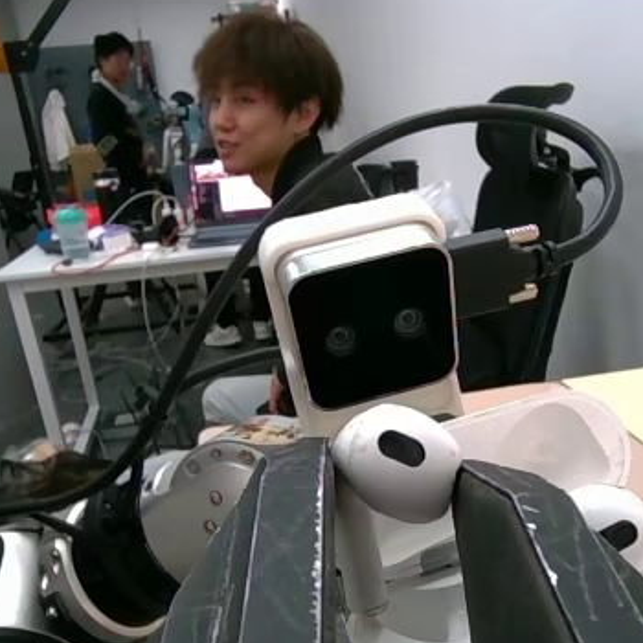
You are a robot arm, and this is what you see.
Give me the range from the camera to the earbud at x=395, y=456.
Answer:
97 mm
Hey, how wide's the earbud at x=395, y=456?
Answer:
18 mm
